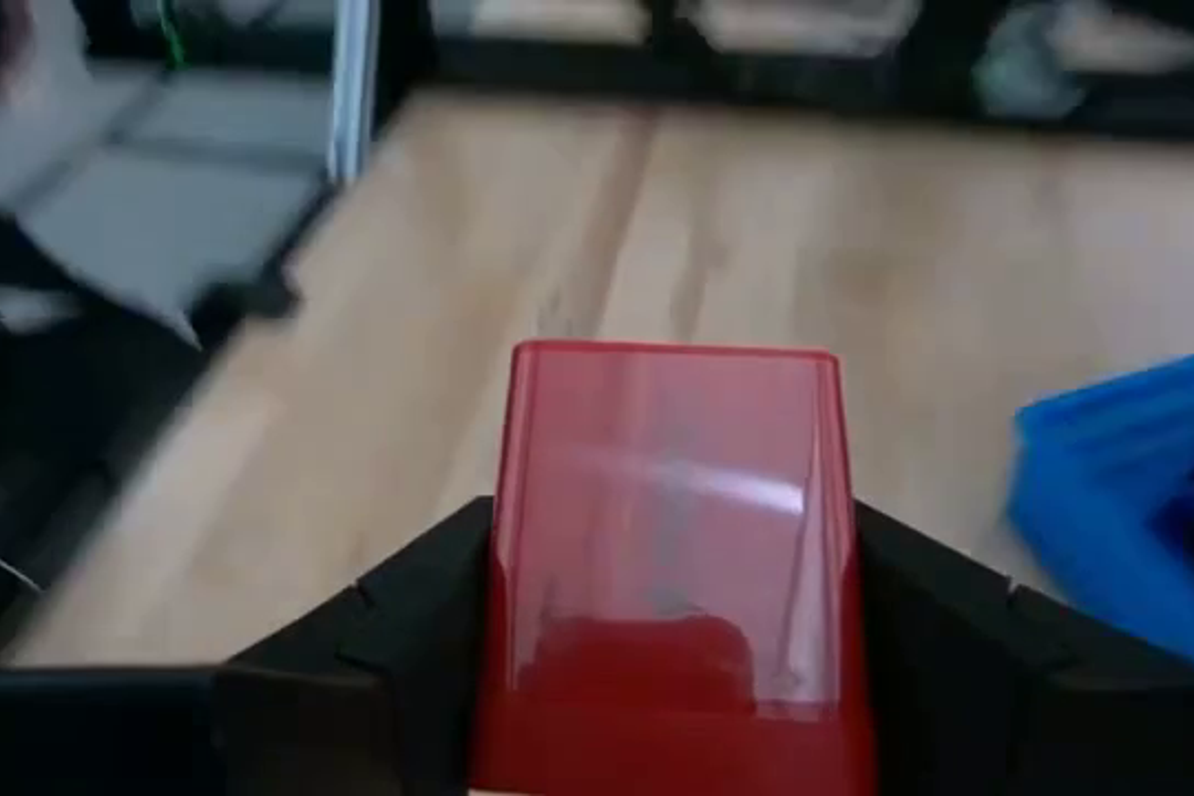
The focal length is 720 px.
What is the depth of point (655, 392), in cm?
8.8
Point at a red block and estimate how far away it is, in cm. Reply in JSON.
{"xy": [666, 553], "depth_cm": 8.0}
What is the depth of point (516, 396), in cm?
9.1
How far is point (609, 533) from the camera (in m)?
0.082
